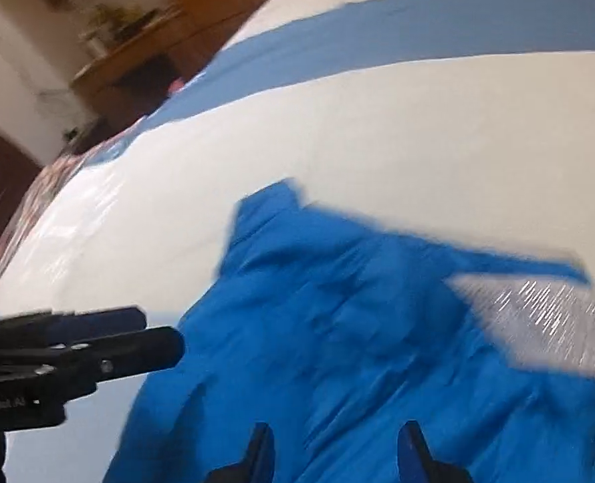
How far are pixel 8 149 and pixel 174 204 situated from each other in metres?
2.306

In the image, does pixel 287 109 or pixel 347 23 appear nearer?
pixel 287 109

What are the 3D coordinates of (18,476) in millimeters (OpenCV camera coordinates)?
(-299, 218, 298)

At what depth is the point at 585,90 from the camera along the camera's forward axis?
0.288 m

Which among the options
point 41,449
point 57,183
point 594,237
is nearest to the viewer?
point 594,237

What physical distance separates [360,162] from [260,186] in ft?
0.314

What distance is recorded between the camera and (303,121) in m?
0.423

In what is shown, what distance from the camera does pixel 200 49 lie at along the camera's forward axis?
2.224 m

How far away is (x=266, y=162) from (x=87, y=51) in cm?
283.3

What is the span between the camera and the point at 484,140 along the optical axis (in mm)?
295

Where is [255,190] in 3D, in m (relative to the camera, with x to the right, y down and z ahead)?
(-0.039, -0.048, 0.379)

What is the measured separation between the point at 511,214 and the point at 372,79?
0.250 m

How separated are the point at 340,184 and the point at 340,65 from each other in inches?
8.96

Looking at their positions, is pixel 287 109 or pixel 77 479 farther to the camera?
pixel 287 109

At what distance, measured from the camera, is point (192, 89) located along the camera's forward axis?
0.664 meters

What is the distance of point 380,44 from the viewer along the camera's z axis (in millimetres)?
479

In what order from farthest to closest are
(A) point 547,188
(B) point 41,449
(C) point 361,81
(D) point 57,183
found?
(D) point 57,183 → (C) point 361,81 → (B) point 41,449 → (A) point 547,188

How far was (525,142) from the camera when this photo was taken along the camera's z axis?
27.7 cm

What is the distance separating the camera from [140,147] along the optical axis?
0.610 meters

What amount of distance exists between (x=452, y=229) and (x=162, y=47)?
97.93 inches

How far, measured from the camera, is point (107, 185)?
588mm

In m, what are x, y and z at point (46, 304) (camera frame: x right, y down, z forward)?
(-0.334, 0.065, 0.467)

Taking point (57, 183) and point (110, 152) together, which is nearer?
point (110, 152)
